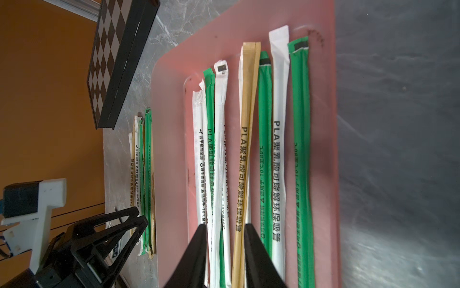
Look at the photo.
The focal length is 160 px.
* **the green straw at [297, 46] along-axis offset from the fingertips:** 75mm.
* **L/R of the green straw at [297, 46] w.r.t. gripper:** Right.
